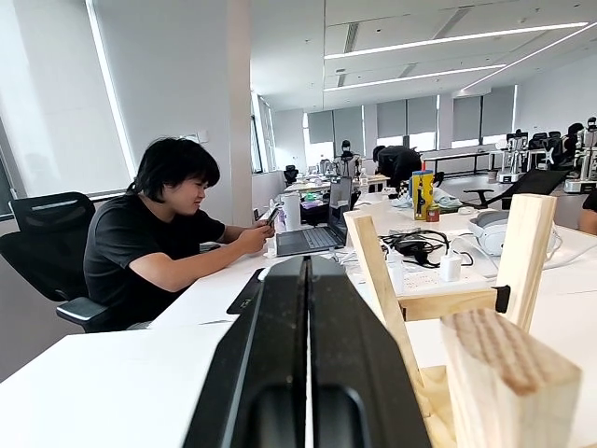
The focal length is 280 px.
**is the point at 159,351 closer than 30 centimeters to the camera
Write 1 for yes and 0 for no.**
0

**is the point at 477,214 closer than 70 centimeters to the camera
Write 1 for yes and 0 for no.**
0

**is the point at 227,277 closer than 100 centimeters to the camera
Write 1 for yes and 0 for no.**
1

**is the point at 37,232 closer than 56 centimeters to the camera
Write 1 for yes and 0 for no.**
0

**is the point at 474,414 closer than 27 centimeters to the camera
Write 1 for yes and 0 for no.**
1

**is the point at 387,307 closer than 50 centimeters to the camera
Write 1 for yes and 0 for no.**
1

